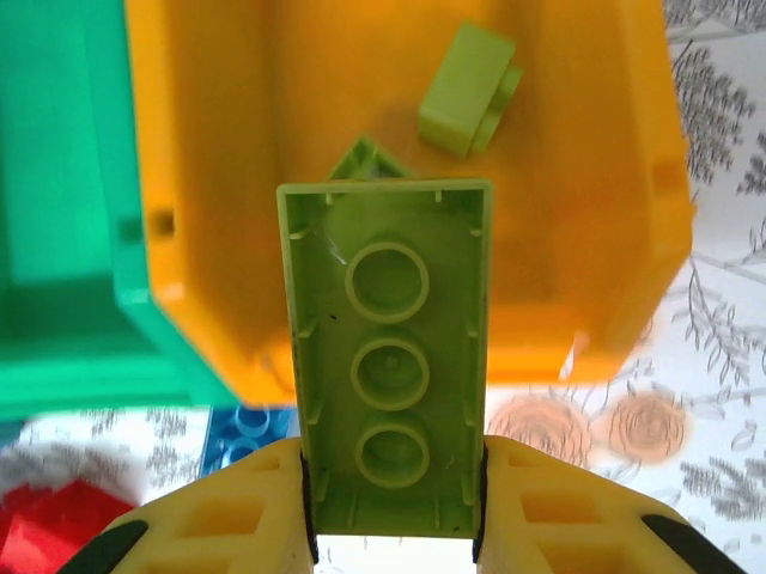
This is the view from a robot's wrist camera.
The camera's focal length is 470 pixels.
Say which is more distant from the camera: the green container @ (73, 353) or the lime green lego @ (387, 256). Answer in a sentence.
The green container sits farther back.
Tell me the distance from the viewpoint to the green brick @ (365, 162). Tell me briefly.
Looks like 0.156 metres.
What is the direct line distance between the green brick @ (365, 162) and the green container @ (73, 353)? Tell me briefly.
Just about 0.117 metres.
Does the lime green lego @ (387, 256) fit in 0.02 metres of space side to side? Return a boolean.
False
